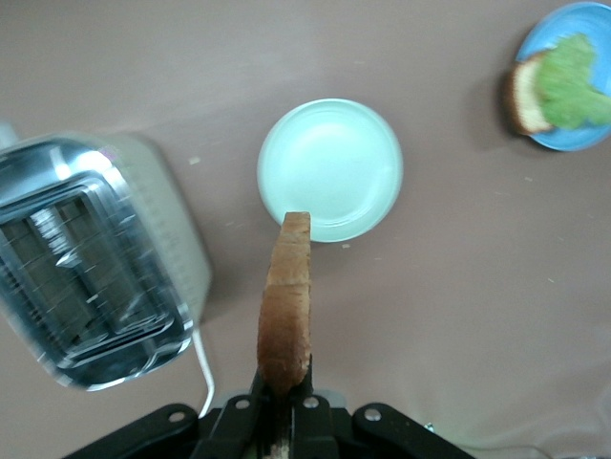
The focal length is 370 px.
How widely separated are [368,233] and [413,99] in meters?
0.206

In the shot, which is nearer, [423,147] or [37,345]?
[37,345]

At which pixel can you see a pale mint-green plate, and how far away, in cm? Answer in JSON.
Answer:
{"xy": [329, 171], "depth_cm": 53.5}

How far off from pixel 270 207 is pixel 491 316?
0.433 meters

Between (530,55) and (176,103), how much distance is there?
489 millimetres

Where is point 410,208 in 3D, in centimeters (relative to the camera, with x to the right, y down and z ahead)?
(15.8, -3.8, 57.4)

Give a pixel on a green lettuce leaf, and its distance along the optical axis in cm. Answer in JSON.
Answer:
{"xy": [571, 79], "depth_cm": 50.1}

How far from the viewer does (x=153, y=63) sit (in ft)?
1.552

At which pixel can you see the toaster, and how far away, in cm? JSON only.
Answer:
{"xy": [91, 277], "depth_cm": 35.5}

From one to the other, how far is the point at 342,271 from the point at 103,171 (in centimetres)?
36.7

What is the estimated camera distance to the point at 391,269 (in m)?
0.597

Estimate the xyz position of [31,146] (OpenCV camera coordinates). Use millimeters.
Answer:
(-239, -75, 317)

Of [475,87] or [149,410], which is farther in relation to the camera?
[149,410]

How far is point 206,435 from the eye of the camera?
102 millimetres

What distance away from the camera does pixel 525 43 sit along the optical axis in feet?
1.711

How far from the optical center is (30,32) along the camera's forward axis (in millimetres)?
446

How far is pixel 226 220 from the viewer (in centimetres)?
53.9

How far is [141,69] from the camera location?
473 millimetres

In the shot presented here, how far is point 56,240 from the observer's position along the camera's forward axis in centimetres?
33.9

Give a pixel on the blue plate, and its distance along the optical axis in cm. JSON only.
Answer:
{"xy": [584, 142], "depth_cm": 56.2}

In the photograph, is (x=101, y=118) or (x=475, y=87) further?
(x=475, y=87)
